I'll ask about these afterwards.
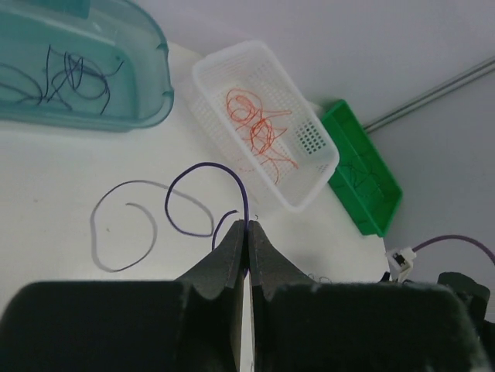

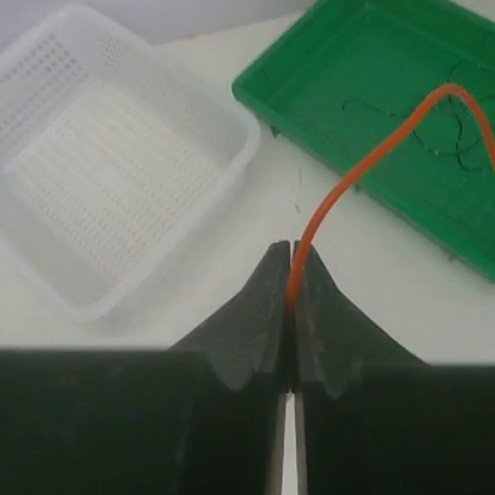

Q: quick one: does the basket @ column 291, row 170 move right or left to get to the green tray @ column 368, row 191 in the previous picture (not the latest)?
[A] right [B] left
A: A
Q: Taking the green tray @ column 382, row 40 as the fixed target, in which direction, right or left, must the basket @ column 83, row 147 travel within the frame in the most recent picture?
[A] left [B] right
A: B
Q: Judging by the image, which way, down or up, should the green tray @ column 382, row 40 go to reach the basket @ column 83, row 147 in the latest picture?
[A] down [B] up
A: A
